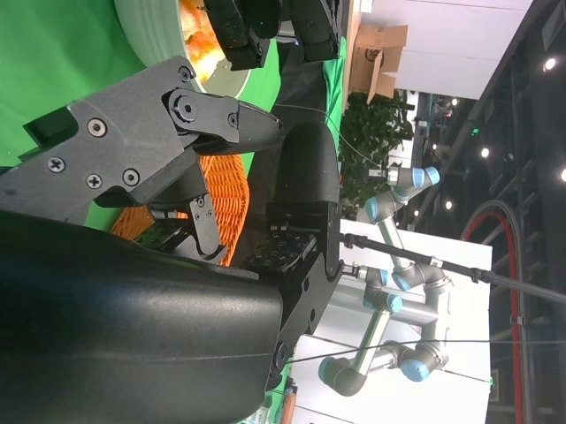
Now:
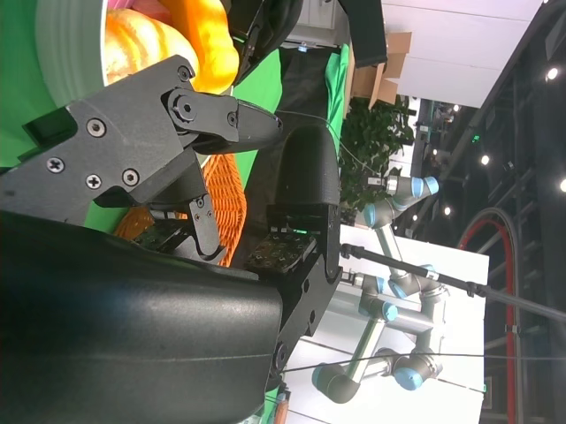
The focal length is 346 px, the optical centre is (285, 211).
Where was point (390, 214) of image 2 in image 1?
[392, 206]
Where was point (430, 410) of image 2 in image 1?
[437, 401]
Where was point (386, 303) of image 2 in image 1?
[390, 295]
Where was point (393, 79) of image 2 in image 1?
[391, 72]
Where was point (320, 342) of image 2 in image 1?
[325, 337]
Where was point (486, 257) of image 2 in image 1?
[489, 247]
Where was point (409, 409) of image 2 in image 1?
[417, 401]
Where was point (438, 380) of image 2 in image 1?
[444, 371]
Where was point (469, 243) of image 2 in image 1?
[471, 235]
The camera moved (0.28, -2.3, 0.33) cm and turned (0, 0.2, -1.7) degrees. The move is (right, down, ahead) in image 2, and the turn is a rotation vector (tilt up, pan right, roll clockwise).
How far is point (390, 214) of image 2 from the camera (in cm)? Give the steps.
Same point in image 1: (392, 206)
Lens distortion: small
Corrected for the turn = (392, 206) rotated by (0, -0.2, 1.7) degrees = (391, 209)
Disparity in y = 209 - 214 = -5 px, too small to triangulate
Depth by eye ≈ 167.8 cm
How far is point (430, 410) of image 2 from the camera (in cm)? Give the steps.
Same point in image 1: (437, 401)
Lens distortion: small
Corrected for the turn = (437, 401) rotated by (0, -0.2, 1.7) degrees = (430, 405)
Disparity in y = 405 - 410 = -5 px, too small to triangulate
Depth by eye ≈ 175.3 cm
